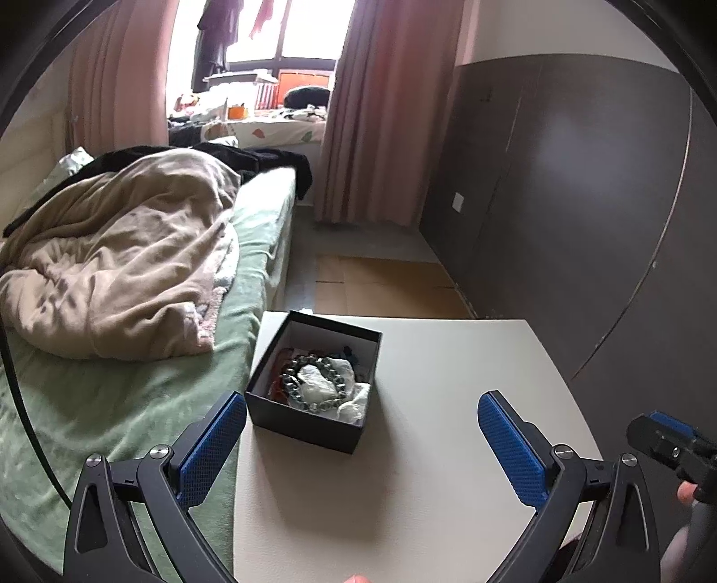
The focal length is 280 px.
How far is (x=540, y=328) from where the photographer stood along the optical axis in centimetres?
74.9

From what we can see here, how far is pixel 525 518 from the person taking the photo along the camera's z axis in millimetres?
180

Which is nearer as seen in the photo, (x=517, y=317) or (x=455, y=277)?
(x=517, y=317)

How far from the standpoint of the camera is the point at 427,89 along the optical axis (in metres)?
1.10

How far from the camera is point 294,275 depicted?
1197mm

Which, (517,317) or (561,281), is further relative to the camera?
(517,317)

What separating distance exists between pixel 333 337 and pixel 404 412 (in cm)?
11.1

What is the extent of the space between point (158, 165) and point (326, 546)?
2.277 feet

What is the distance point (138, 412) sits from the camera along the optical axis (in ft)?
0.69

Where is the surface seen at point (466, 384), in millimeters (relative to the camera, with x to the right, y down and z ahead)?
(131, 90, 315)

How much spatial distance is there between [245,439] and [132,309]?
0.20 m

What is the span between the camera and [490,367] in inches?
13.39

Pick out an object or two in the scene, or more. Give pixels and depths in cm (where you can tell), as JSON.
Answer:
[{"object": "black jewelry box", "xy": [314, 380], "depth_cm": 23.9}, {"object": "rumpled beige blanket", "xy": [117, 268]}, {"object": "white desk", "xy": [448, 403], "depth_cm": 29.1}, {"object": "green sheet", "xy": [134, 403], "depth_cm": 21.4}, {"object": "dark panelled wall", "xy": [582, 202], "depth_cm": 54.9}, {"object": "tongs pink curtains", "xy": [381, 112], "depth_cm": 120.2}]

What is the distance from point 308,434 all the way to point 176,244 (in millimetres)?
363

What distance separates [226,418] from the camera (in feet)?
0.29

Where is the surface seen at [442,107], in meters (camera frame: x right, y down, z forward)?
(0.460, -1.139, 1.186)

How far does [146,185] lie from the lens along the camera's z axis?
399mm

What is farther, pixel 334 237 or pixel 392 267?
pixel 334 237
